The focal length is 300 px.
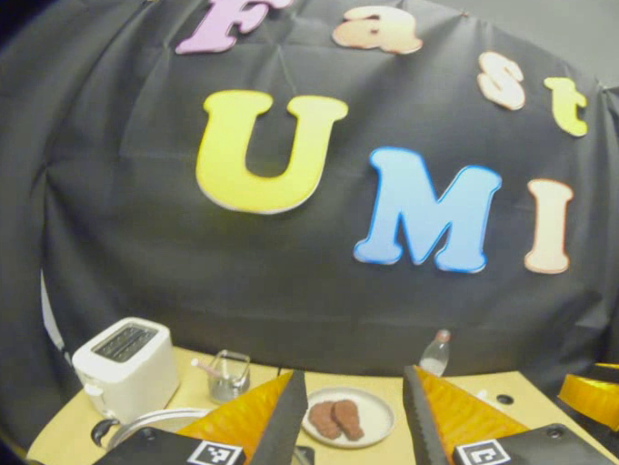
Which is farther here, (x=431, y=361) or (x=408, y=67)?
(x=408, y=67)

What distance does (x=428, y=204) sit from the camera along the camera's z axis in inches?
26.07

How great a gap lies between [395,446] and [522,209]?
75.6cm

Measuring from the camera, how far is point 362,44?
659 millimetres

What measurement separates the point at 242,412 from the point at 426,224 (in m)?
0.661

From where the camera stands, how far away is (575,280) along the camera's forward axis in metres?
0.647

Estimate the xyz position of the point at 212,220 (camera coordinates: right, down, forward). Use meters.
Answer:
(-0.234, -0.033, 0.669)

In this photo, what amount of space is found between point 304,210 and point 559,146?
84.2 cm

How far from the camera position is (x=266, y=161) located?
0.672m

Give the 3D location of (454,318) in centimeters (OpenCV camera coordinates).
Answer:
(38.6, 26.3, 68.4)

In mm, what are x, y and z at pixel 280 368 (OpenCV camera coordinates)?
(-91, 417, 711)

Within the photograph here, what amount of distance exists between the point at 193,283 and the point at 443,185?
692 mm

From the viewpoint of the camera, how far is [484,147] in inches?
25.79

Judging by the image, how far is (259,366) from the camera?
71.0 centimetres

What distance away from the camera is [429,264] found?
2.194ft

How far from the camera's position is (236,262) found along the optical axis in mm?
684

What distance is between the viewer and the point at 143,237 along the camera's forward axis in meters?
0.671

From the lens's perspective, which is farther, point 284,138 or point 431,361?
point 284,138

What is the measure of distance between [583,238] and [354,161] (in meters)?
0.809

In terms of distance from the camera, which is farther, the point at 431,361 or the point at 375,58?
the point at 375,58

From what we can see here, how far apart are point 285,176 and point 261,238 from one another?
17.4 cm
